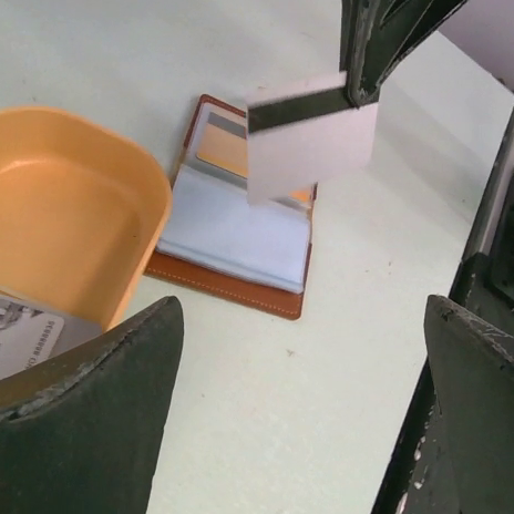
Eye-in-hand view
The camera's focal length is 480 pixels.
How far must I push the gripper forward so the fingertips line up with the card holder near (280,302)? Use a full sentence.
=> The fingertips would draw even with the card holder near (280,302) after a forward move of 3.4 inches.
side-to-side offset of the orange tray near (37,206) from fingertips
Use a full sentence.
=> For the fingers to line up with the orange tray, the hand should shift 5.9 inches to the left.
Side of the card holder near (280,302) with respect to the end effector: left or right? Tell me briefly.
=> The card holder near (280,302) lies to the gripper's left.
